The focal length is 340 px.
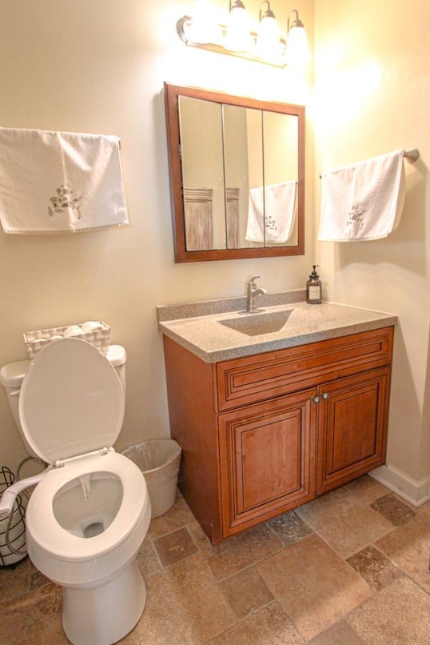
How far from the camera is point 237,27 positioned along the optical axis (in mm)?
1458

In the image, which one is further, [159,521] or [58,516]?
[159,521]

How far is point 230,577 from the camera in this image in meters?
1.36

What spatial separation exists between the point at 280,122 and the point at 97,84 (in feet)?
3.02

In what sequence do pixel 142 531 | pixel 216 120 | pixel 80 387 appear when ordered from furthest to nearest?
pixel 216 120, pixel 80 387, pixel 142 531

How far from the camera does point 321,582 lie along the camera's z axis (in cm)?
131

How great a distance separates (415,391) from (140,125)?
1746 mm

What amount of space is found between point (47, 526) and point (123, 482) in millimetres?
248

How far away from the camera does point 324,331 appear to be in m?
1.39

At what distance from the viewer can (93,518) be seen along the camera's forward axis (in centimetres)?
136

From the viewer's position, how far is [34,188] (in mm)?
1305

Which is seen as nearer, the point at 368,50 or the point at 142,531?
the point at 142,531

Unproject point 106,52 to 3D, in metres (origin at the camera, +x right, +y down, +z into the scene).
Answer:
(-0.45, -1.13, 1.38)

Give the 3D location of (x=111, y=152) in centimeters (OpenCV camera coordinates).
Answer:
(-43, -70, 138)

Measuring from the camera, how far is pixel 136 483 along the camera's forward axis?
47.8 inches

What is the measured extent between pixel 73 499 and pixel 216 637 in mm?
660

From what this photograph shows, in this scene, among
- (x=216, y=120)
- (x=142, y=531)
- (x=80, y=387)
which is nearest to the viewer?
(x=142, y=531)

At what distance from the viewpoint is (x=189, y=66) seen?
152cm

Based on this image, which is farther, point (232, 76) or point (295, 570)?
point (232, 76)

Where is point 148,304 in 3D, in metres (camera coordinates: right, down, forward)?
(-0.32, -0.09, 1.65)

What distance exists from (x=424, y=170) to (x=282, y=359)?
0.99 metres

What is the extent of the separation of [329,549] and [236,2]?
236 centimetres

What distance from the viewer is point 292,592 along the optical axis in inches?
50.7
